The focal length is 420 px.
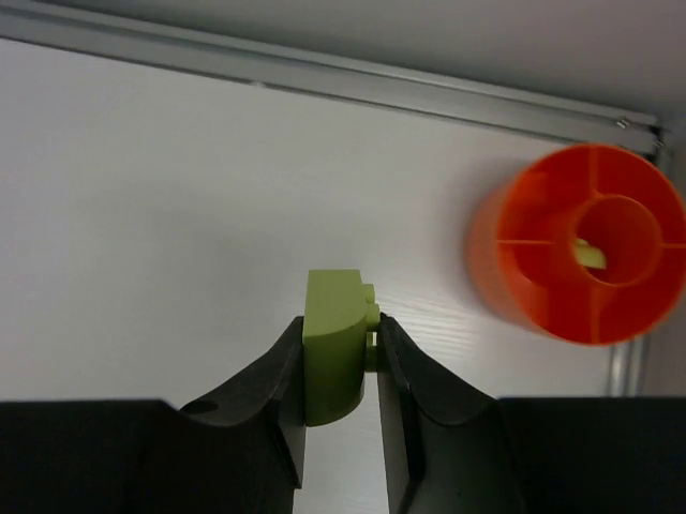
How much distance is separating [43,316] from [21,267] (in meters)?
0.050

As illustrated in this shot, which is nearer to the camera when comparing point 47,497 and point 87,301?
point 47,497

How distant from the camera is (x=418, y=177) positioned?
0.400 m

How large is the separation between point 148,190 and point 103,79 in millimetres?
115

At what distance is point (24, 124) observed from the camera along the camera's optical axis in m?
0.389

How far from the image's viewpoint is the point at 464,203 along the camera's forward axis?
40.0cm

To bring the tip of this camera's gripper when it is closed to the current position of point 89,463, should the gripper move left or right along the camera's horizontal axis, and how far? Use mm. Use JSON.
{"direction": "left", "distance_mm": 17}

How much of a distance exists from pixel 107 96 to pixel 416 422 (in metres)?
0.444

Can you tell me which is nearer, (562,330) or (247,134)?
(562,330)

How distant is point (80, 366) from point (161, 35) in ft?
1.047

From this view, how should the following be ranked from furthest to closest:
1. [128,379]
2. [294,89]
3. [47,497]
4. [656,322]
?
[294,89] → [128,379] → [656,322] → [47,497]

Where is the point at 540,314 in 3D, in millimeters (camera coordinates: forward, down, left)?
(358, 44, -162)

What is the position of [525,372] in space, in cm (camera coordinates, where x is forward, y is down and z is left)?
(39.3, 10.3, -16.4)

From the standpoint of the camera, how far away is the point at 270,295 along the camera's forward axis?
1.274 ft

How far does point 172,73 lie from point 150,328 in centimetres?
24.1

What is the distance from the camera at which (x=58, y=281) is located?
1.254 feet

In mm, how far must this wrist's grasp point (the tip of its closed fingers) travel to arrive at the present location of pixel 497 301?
227

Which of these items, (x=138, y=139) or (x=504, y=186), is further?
(x=138, y=139)

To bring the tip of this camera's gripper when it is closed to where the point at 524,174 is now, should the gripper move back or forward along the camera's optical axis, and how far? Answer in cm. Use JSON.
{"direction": "forward", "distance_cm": 16.2}

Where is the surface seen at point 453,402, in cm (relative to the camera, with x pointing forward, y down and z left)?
(7.3, 2.4, -1.8)

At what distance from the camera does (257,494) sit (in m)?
0.063

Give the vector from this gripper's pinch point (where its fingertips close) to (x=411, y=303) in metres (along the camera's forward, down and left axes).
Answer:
(0.244, 0.017, -0.059)

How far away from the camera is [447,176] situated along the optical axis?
0.401m

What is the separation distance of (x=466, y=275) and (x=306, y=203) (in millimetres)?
165

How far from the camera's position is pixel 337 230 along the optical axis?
0.394 m

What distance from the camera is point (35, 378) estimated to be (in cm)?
37.7

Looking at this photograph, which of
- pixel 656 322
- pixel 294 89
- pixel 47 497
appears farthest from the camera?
pixel 294 89
